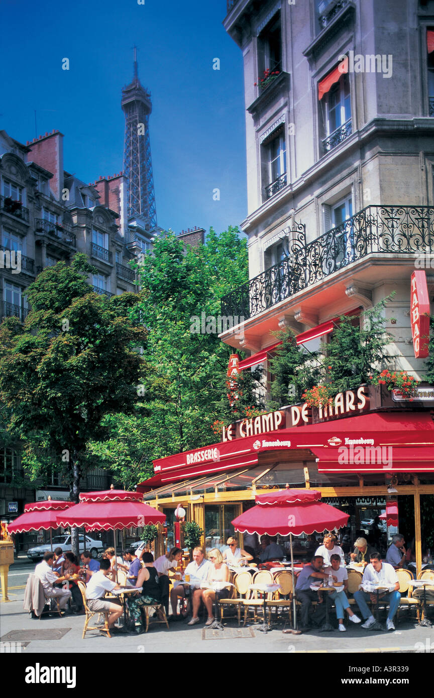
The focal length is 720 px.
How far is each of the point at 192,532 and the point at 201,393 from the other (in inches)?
398

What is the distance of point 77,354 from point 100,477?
32.2 meters

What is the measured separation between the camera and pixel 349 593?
1208cm

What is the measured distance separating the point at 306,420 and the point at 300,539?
11.7 feet

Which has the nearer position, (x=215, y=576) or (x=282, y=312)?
(x=215, y=576)

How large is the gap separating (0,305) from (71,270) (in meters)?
19.9

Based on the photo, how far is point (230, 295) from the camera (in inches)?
899

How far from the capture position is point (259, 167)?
22.5m

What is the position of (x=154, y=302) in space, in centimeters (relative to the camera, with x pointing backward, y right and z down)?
(-3300, -286, -213)

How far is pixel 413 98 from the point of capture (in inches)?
675

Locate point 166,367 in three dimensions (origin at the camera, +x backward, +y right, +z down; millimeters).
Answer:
(-28578, -2020, 746)

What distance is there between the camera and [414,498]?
1434 centimetres

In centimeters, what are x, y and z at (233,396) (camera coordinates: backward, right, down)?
(-2214, 50, 147)

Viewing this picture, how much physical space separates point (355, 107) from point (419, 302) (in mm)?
5777

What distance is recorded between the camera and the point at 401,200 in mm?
16688

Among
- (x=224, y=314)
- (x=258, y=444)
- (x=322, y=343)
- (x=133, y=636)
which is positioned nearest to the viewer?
(x=133, y=636)

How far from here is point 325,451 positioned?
1351cm

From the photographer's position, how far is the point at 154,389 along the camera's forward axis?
23844mm

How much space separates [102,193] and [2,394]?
38.3 metres

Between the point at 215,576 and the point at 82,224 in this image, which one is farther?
the point at 82,224

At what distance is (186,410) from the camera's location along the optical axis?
28438mm

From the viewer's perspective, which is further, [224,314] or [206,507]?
[224,314]
